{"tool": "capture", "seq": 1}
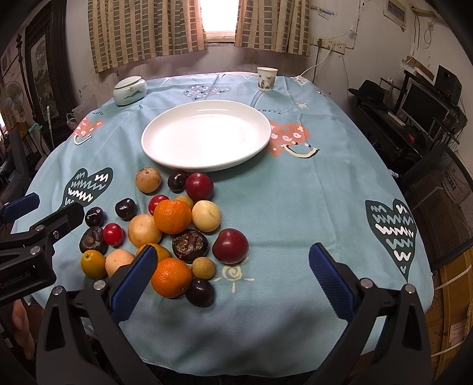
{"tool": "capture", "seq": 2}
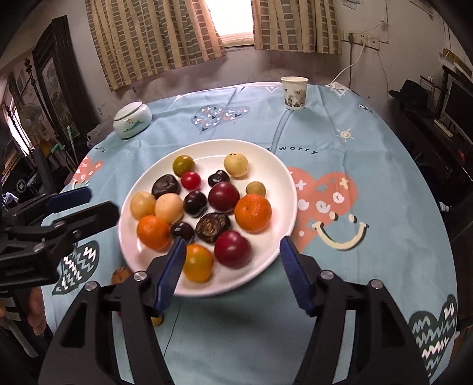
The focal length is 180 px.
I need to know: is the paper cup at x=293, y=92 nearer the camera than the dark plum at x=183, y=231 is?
no

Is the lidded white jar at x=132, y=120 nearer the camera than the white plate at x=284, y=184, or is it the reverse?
the white plate

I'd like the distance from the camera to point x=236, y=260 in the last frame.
17.6 cm

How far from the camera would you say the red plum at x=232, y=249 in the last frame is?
17.6 cm

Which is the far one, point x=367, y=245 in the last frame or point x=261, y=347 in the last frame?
point x=367, y=245 in the last frame

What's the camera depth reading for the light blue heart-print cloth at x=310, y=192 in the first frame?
27.3 cm

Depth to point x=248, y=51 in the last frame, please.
81.4 cm

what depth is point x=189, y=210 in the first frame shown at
21.2 cm

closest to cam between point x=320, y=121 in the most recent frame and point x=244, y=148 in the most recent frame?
point x=244, y=148 in the most recent frame

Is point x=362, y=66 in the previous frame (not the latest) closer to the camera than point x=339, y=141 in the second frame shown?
no

